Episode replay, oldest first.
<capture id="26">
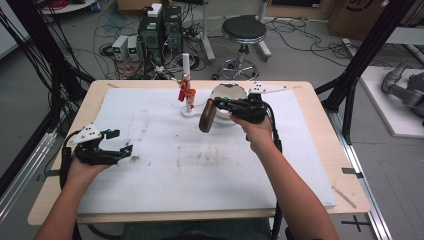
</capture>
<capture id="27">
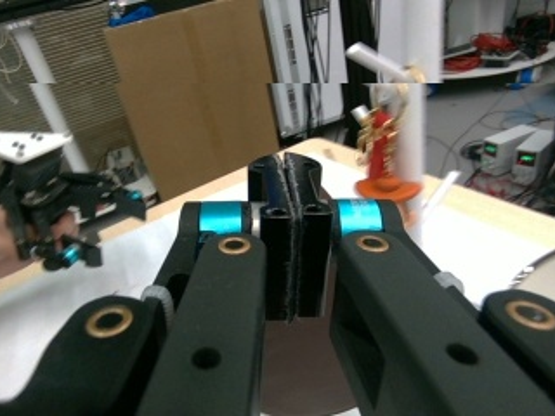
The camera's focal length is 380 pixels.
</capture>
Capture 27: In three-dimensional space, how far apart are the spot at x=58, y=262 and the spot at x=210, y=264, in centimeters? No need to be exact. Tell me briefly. The spot at x=58, y=262 and the spot at x=210, y=264 are 32cm apart.
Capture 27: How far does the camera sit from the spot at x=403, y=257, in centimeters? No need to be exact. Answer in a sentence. The distance from the camera to the spot at x=403, y=257 is 7cm.
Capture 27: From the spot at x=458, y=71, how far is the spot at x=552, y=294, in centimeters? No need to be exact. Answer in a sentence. In the real scene, the spot at x=458, y=71 and the spot at x=552, y=294 are separated by 272cm, point to point.
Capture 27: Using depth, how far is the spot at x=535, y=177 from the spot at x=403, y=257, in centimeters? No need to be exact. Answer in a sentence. From the spot at x=535, y=177 to the spot at x=403, y=257 it is 175cm.
